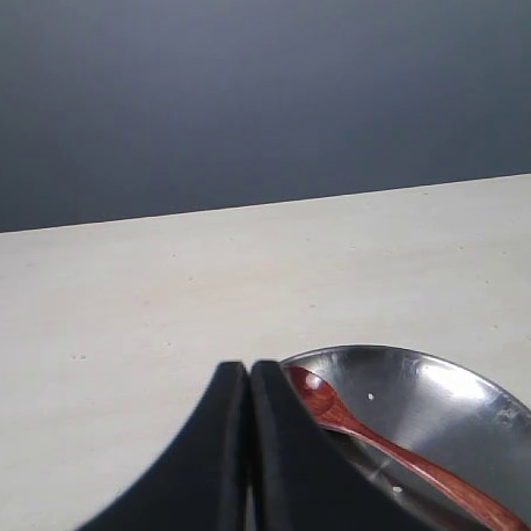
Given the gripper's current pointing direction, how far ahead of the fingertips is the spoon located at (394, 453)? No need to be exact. Around 0.17 meters forward.
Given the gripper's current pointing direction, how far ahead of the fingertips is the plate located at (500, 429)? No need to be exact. Around 0.19 meters forward.
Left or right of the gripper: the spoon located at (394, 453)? Right, I think.
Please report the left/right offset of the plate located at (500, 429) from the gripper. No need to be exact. For the plate located at (500, 429): 0.15 meters to the right.
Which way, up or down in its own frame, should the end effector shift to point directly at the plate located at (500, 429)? To aim directly at the plate located at (500, 429), the end effector must shift, in its own frame, down.
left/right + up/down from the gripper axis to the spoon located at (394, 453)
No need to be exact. To center the spoon located at (394, 453) on the tool axis, the gripper moves 0.09 meters to the right and 0.15 meters down.
